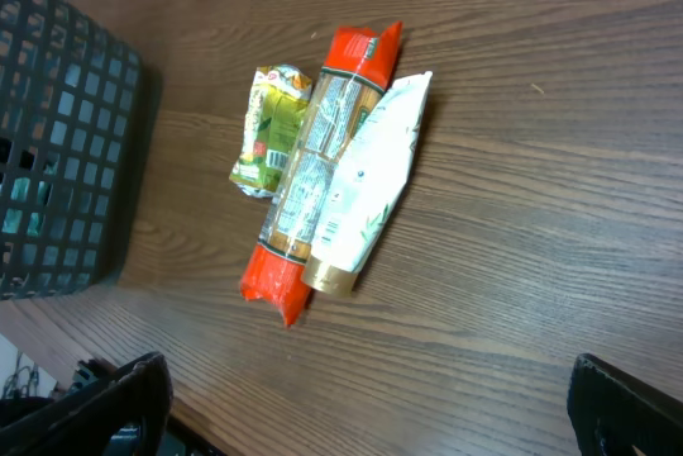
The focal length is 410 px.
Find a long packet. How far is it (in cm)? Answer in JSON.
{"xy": [359, 63], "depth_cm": 38.5}
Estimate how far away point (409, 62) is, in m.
0.410
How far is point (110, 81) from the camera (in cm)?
53.1
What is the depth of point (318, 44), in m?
0.474
